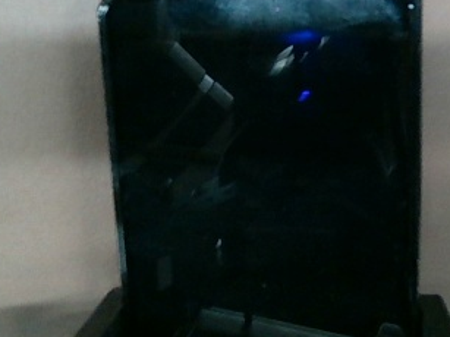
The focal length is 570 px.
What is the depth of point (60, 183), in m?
0.14
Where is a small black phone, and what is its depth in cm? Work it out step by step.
Location: (266, 97)
Endpoints: (116, 210), (418, 210)
Apparent size = 418 − 116 = 302 px
Actual size ≈ 6.8 cm
Depth = focal length × actual size / apparent size = 570 × 6.8 / 302 = 12.8 cm
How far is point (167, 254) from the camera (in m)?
0.13
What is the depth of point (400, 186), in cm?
12.5
